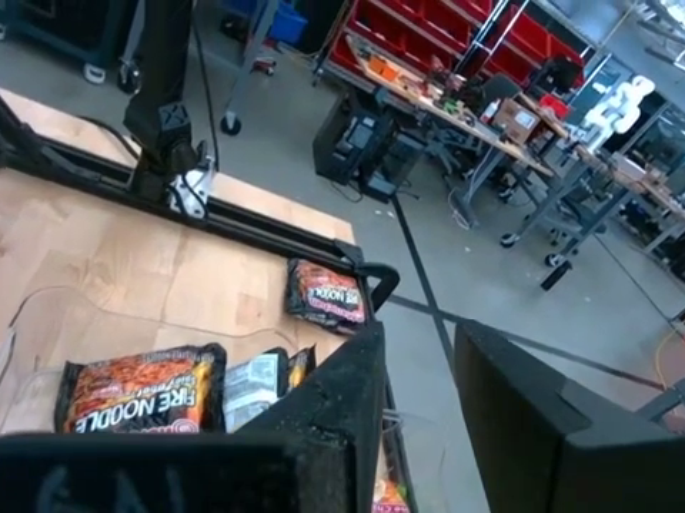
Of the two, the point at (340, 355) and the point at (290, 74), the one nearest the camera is the point at (340, 355).
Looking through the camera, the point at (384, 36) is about 4.11 meters away.
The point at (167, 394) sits 0.44 meters from the camera.
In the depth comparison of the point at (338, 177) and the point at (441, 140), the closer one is the point at (338, 177).
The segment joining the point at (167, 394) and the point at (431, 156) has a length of 4.33 meters.
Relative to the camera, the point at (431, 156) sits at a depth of 4.49 meters.
